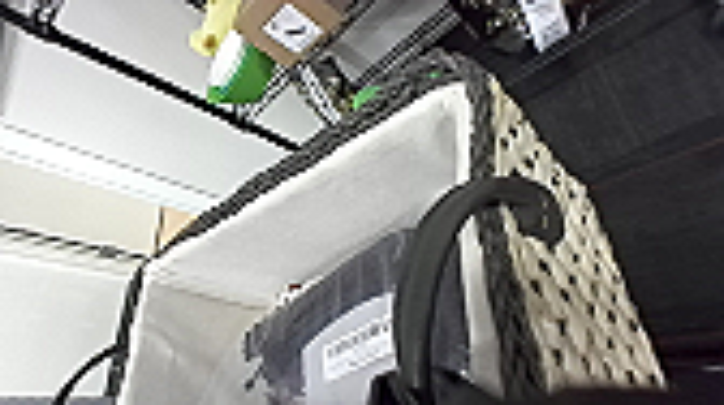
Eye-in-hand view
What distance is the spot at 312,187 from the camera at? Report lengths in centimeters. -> I'd say 24.4 cm.
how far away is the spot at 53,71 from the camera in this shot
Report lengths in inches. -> It's roughly 27.7 in from the lens.
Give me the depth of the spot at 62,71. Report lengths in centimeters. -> Roughly 70.8 cm from the viewpoint.
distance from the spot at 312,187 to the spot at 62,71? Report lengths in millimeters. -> About 740 mm, straight-line.
